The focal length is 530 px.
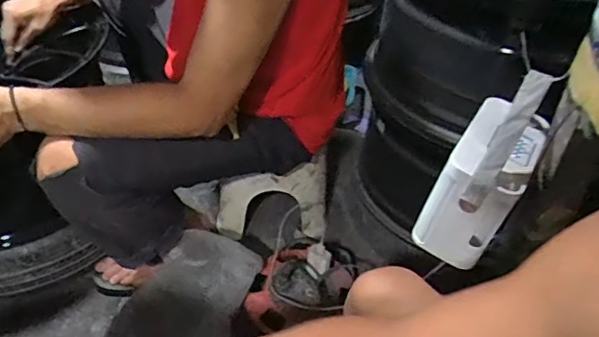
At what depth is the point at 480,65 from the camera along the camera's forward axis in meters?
0.877

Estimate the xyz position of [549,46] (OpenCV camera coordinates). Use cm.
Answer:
(37.9, -18.5, 80.3)

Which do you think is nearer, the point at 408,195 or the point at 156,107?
the point at 156,107

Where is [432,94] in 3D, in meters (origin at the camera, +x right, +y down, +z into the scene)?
(0.235, -0.130, 0.935)

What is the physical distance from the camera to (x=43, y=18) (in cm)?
90.3

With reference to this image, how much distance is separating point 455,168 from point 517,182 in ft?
0.257

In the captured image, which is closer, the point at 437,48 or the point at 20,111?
the point at 20,111

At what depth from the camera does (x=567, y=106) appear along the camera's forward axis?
1.991 feet

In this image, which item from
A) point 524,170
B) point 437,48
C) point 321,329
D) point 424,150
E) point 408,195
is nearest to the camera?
point 321,329

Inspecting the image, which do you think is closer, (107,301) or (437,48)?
(437,48)

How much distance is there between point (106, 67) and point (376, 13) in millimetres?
764

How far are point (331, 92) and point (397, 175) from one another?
0.843ft

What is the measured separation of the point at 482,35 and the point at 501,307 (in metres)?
0.656

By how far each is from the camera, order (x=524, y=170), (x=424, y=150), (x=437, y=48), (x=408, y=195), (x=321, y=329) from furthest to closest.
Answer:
(x=408, y=195) > (x=424, y=150) > (x=437, y=48) > (x=524, y=170) > (x=321, y=329)

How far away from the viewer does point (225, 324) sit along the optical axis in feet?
2.933

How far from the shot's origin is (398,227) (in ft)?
3.704

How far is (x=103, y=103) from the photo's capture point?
2.254 feet

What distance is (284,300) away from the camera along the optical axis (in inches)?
35.85

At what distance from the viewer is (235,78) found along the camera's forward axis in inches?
29.13

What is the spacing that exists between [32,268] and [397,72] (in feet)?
2.468

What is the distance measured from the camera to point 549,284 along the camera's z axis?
0.927 ft

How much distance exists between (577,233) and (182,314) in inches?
28.03

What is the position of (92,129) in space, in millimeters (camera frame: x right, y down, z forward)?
(-273, -51, 700)
